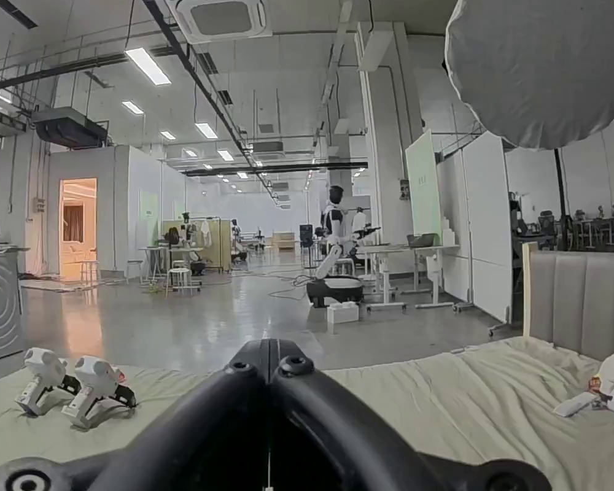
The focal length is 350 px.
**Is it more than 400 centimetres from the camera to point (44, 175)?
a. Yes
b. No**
a

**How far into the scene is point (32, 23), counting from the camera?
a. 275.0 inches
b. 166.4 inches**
b

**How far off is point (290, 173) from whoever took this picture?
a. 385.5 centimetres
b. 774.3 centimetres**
b

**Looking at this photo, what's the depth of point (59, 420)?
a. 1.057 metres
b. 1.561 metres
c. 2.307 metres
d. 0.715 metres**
d

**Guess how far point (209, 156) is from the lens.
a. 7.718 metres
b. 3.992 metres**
a

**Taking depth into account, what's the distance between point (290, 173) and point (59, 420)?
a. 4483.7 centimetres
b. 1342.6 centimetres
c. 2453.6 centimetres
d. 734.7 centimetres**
d

